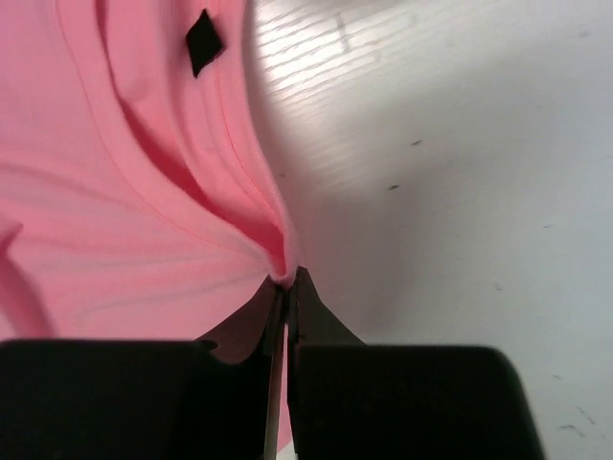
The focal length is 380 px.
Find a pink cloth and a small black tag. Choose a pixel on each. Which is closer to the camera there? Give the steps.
Pink cloth: pixel (146, 224), depth ~ 18.3 cm
Small black tag: pixel (205, 45), depth ~ 15.5 cm
Compare the depths: 15.5 < 18.3
Closer: small black tag
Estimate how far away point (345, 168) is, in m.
0.17
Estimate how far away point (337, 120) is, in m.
0.17
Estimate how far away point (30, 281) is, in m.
0.21
